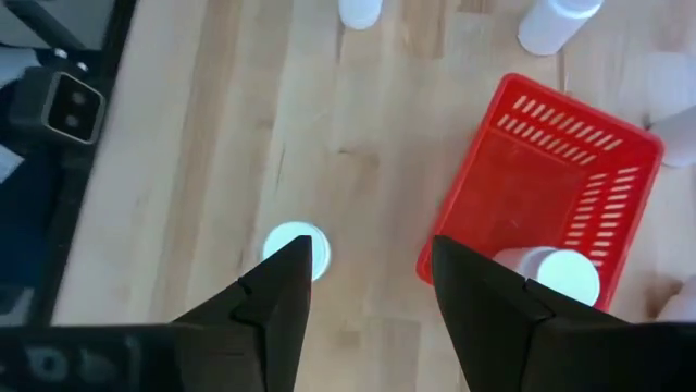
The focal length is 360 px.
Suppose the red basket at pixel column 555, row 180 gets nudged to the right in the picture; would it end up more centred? no
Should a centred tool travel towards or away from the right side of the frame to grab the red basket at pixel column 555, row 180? towards
